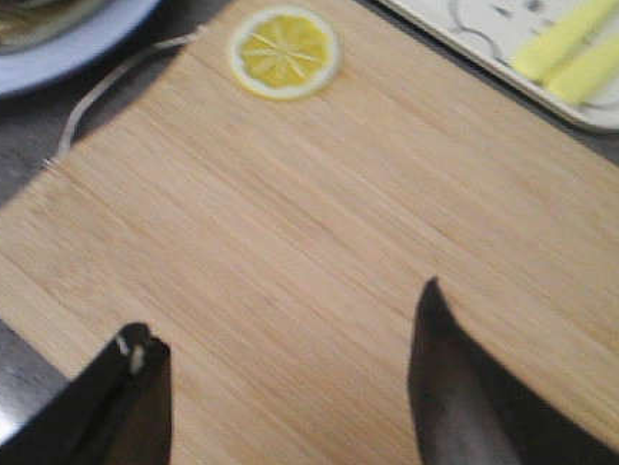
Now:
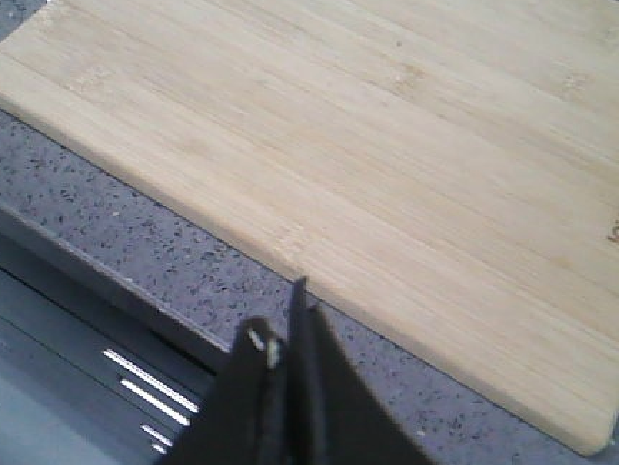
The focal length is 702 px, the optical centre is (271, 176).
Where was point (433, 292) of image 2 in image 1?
out of view
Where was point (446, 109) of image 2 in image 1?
hidden
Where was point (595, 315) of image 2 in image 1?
out of view
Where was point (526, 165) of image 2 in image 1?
hidden
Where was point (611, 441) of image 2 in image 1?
out of view
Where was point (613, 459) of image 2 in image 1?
out of view
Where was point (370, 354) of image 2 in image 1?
out of view
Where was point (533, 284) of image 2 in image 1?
out of view
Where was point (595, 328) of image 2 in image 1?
out of view
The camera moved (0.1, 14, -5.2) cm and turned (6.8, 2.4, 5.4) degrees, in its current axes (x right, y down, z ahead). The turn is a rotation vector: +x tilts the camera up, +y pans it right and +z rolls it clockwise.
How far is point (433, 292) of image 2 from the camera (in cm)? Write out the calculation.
In image 1: out of view, so can't triangulate
Depth ≈ 29.9 cm
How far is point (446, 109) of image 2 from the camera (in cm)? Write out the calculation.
In image 1: hidden, so can't triangulate
Depth ≈ 35.1 cm
